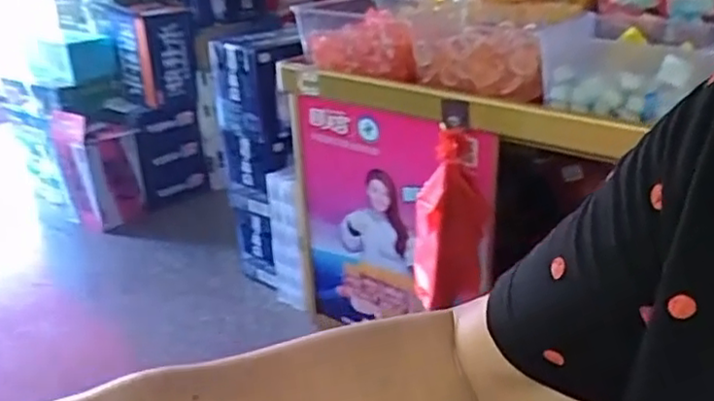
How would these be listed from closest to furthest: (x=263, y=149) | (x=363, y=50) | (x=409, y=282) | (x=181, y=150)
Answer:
1. (x=363, y=50)
2. (x=409, y=282)
3. (x=263, y=149)
4. (x=181, y=150)

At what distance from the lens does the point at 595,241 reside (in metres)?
0.291

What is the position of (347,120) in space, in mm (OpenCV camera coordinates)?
(-22, -187, 1611)

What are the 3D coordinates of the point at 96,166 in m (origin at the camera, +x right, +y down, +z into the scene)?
(-1.030, -0.133, 2.737)

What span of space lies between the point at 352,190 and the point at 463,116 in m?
0.422

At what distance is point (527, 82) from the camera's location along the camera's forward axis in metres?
1.396

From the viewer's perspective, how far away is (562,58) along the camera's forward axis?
1365mm

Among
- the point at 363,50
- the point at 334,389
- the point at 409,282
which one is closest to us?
the point at 334,389

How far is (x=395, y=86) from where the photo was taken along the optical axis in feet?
5.079

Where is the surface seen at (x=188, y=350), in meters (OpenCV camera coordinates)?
(-0.476, 0.425, 1.926)

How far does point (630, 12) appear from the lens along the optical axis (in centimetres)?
151.4

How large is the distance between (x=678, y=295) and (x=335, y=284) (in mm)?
1637

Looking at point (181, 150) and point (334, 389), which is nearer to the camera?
point (334, 389)

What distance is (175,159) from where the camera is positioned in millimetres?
2886

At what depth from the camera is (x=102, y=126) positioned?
2.763 m

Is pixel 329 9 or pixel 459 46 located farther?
pixel 329 9

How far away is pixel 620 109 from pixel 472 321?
3.340ft

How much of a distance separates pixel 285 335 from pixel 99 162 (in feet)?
3.872

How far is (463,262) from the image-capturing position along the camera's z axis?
1.432m

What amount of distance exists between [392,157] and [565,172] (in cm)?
70.0

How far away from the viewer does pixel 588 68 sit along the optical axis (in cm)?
136.0

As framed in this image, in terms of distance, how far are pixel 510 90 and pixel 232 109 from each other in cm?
95.9

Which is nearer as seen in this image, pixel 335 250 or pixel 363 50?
pixel 363 50
